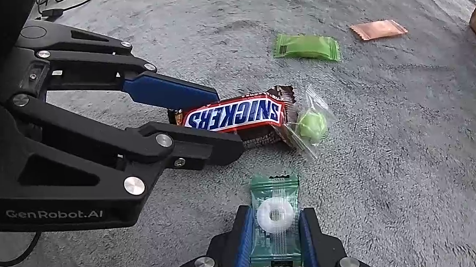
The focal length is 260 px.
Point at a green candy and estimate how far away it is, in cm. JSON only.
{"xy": [312, 124], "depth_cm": 13.8}
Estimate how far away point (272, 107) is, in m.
0.14
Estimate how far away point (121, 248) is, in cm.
12.1
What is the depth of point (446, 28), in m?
0.19
